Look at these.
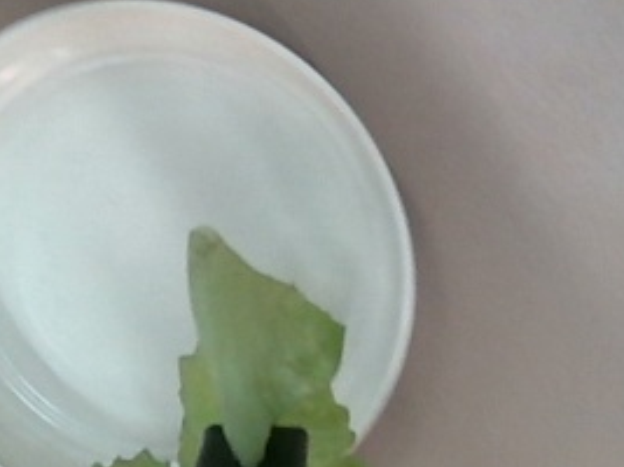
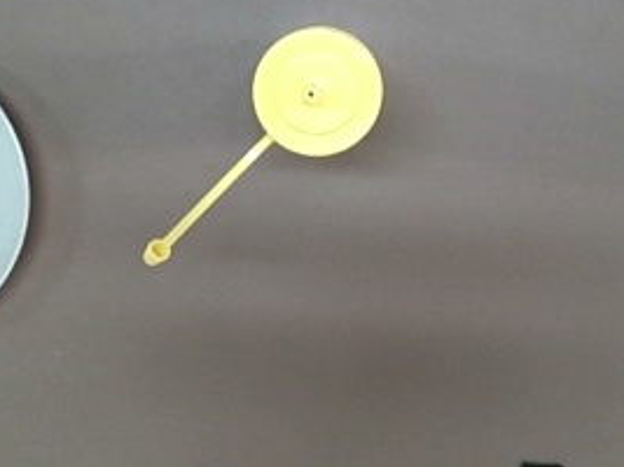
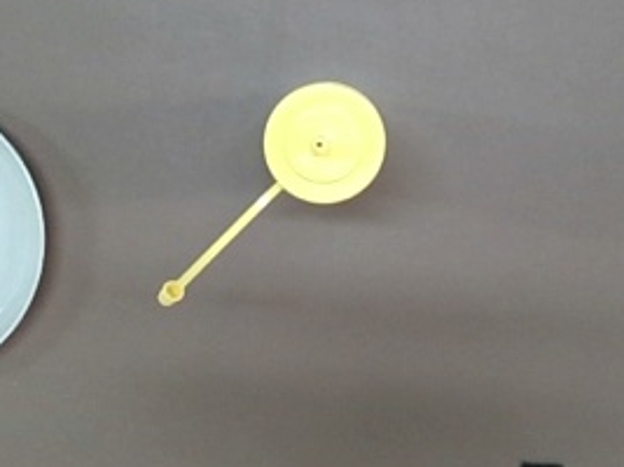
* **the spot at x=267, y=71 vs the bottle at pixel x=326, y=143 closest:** the bottle at pixel x=326, y=143
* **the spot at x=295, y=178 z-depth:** 45.6 cm
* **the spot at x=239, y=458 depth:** 64.7 cm
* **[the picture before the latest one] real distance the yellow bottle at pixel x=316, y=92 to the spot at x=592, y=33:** 24.5 cm
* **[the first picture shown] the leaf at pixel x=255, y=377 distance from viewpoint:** 16.7 cm
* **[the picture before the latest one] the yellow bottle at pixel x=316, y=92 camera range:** 42.1 cm
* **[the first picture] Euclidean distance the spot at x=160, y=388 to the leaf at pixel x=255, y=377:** 20.5 cm
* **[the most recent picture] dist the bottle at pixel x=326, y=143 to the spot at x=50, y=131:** 25.8 cm
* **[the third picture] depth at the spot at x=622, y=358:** 63.0 cm
